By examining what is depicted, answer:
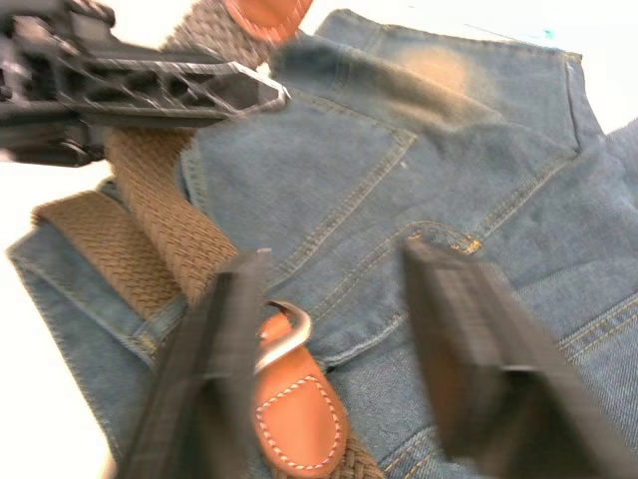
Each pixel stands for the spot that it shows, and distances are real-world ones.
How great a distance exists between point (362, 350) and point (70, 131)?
0.163 m

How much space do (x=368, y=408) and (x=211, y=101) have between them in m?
0.152

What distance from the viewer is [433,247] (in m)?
0.087

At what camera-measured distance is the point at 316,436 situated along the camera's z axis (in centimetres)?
12.9

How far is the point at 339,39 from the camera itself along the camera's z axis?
435mm

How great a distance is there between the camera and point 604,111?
0.340 metres

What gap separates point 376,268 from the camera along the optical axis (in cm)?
23.8

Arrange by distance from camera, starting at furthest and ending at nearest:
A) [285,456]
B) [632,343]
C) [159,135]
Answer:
[632,343] > [159,135] > [285,456]

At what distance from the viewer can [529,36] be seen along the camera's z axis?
1.399 feet

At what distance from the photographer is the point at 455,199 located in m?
0.269

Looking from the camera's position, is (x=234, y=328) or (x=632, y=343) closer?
(x=234, y=328)

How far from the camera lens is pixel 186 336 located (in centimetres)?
6.8

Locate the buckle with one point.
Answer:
(284, 334)

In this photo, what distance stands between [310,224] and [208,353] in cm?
20.3

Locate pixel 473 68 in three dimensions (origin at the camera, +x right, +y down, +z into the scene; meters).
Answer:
(0.151, -0.159, 0.376)

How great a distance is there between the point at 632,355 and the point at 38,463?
304 millimetres

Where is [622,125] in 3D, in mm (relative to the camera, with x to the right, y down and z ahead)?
(252, -89, 319)

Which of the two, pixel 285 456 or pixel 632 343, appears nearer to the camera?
pixel 285 456
